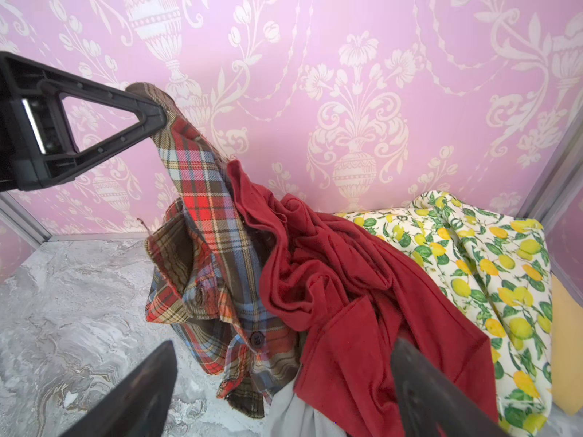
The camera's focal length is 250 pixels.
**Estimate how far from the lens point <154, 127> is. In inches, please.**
approx. 6.6 inches

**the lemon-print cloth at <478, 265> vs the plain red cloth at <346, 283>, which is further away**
the lemon-print cloth

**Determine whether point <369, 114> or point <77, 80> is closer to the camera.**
point <77, 80>

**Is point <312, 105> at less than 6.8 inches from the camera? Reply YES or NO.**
NO

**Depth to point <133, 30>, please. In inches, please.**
approx. 13.6 inches

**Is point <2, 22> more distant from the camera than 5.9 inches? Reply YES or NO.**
YES

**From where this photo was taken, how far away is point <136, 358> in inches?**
approx. 15.5 inches

